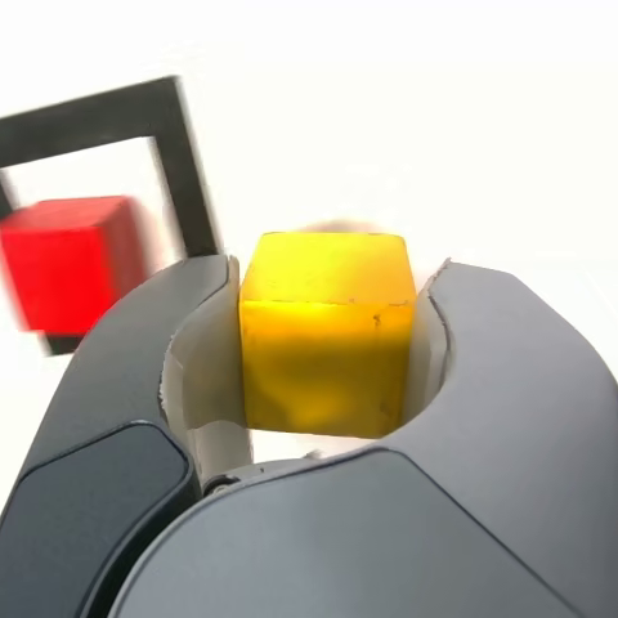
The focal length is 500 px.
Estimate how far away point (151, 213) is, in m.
0.200
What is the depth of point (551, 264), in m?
0.192
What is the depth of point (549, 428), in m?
0.064
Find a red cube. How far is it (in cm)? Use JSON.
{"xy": [71, 251], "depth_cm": 16.8}
